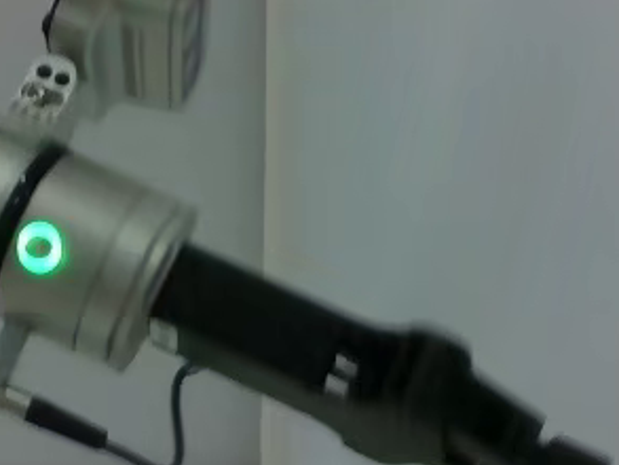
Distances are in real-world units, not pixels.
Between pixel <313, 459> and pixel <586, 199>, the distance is 32cm.
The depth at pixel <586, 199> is 68cm.
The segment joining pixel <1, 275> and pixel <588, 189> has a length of 40cm.
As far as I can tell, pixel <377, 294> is 83cm from the camera.
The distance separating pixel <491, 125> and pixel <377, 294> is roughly 15cm.
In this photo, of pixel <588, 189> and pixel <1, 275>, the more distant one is pixel <588, 189>.
